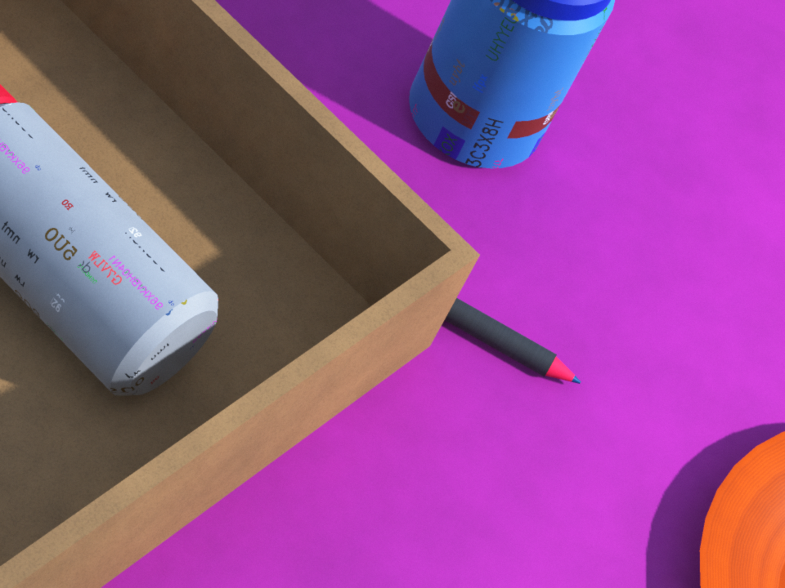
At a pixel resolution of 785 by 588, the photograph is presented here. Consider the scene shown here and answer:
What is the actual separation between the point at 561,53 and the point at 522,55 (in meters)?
0.019

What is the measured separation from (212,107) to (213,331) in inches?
4.60

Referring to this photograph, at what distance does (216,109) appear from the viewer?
1.092m

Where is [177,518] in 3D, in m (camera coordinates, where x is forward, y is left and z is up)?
(0.968, 0.092, -0.096)

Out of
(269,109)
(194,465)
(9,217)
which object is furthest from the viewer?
(269,109)

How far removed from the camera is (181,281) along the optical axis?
3.219ft

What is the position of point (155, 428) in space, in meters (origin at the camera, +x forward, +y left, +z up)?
(1.008, 0.105, -0.060)

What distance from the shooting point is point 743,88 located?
1251 millimetres

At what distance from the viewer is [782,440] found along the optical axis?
109.0 cm

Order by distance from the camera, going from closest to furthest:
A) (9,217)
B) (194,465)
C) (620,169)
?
(194,465) < (9,217) < (620,169)

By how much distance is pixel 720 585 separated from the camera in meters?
1.033

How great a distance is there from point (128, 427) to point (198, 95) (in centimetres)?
18.2

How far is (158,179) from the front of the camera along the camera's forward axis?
1089 mm

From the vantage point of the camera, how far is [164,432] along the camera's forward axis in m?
1.008

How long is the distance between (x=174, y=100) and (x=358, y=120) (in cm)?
9.9

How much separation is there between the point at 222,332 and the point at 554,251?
7.47 inches

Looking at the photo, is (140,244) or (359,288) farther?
(359,288)

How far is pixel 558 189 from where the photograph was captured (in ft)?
3.827

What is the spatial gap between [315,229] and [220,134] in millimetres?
68

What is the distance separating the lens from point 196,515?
3.244ft

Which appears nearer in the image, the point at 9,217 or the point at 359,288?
the point at 9,217

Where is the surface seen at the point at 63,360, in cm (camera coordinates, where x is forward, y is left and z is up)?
(101.4, 14.7, -3.0)
